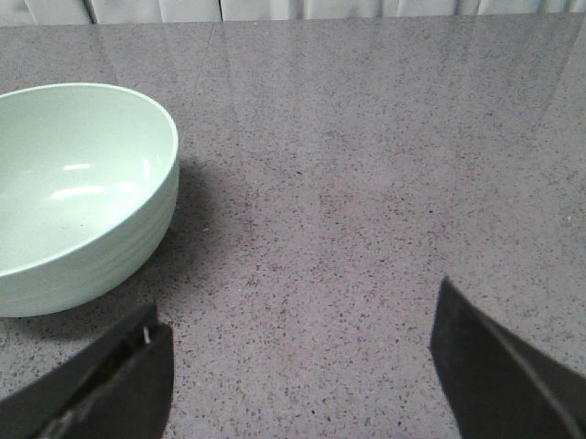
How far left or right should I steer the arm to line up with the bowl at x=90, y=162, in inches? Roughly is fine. From here, 7in to the left.
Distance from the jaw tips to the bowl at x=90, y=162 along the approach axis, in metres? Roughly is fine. Something like 0.29m.
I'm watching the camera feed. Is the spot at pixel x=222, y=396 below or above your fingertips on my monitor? The spot at pixel x=222, y=396 appears below the fingertips in the camera image.
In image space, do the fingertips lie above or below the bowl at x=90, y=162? In the camera image, the fingertips are below the bowl at x=90, y=162.
